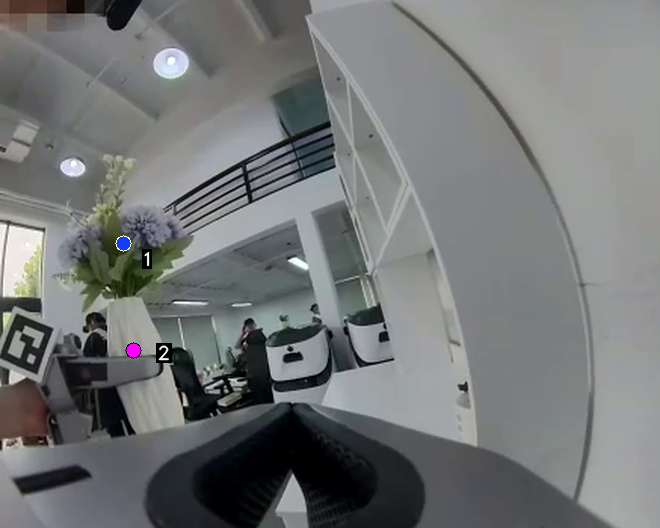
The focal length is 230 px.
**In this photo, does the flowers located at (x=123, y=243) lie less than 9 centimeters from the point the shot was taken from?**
No

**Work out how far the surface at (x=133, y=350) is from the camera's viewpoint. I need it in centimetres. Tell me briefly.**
About 19 centimeters from the camera.

